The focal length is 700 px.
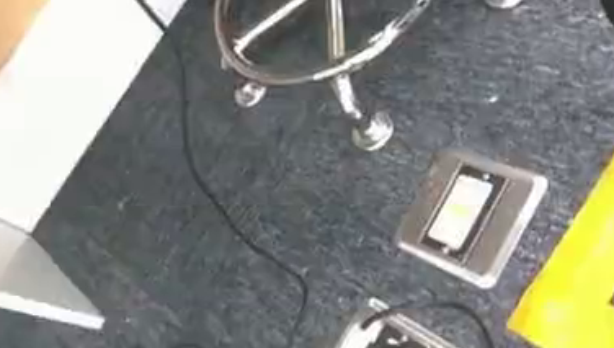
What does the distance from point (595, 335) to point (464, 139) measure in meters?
0.232

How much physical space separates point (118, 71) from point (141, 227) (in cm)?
30.0

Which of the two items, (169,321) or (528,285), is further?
(169,321)

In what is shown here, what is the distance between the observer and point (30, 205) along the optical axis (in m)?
1.078

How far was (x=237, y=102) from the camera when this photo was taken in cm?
96.8

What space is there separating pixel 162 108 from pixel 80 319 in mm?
347

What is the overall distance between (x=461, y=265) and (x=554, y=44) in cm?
24.6

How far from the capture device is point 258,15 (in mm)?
1014

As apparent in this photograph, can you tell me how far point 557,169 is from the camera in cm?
68.4

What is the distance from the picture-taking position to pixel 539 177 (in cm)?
69.1

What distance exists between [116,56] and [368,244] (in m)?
0.575

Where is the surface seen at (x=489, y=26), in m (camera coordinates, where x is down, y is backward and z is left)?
(-0.162, -0.798, -0.195)

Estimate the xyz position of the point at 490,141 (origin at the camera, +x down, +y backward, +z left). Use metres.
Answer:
(-0.034, -0.734, -0.180)

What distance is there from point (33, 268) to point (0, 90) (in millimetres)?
279

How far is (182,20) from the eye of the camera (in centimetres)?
113.1

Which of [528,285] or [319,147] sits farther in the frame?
[319,147]

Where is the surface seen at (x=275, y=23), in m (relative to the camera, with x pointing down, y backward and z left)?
(-0.189, -0.880, 0.042)

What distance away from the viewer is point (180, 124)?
3.329ft

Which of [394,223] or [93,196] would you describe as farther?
[93,196]

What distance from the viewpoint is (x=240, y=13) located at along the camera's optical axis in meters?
1.023

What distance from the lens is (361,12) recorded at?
2.996ft
